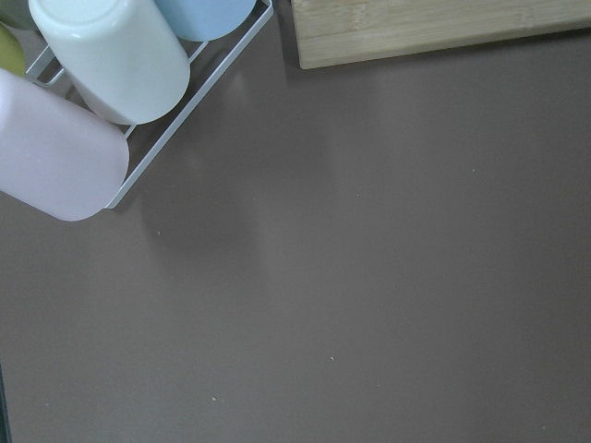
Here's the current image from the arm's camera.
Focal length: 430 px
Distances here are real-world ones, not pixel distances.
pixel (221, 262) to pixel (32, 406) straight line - 0.22 meters
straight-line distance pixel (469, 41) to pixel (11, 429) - 0.53 meters
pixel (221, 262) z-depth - 0.38 meters
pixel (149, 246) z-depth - 0.38 meters
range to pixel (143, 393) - 0.39 meters
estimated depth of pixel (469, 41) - 0.35 meters
